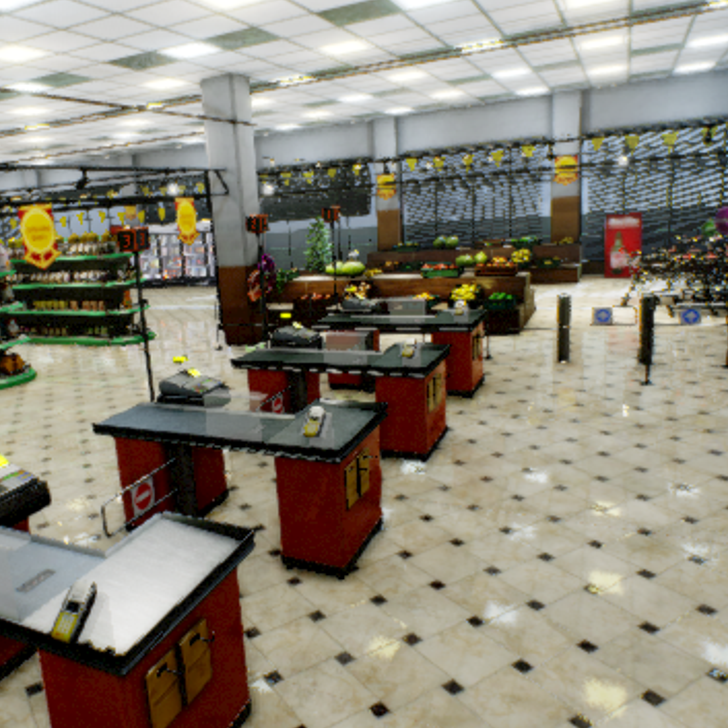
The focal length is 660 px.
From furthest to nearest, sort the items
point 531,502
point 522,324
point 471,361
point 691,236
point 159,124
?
point 691,236
point 159,124
point 522,324
point 471,361
point 531,502

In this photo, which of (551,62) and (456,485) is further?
(551,62)

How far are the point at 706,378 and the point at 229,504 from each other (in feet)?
21.8

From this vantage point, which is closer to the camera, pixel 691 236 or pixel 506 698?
pixel 506 698

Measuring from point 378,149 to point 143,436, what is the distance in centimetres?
1745

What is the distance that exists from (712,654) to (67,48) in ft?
31.5

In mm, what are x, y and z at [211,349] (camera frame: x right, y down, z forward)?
(-3025, -287, 12573)

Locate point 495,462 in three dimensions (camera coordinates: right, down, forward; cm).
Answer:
(123, 96, 680)

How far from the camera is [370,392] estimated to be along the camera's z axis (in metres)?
9.29

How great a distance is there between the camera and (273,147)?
72.6 feet

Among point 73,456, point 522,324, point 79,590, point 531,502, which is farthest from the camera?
point 522,324

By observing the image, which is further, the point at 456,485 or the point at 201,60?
the point at 201,60

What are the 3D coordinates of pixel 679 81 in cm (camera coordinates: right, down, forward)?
(782, -722, 1823)

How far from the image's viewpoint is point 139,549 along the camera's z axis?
3264 mm

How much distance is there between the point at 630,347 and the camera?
11.3 m

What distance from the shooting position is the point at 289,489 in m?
4.70

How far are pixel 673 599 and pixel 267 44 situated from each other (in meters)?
8.77

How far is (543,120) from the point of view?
1939cm

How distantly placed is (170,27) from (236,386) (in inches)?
198

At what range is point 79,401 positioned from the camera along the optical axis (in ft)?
30.8

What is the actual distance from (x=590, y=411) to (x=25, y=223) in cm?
716

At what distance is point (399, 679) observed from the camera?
3.81 meters

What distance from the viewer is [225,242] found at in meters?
12.3
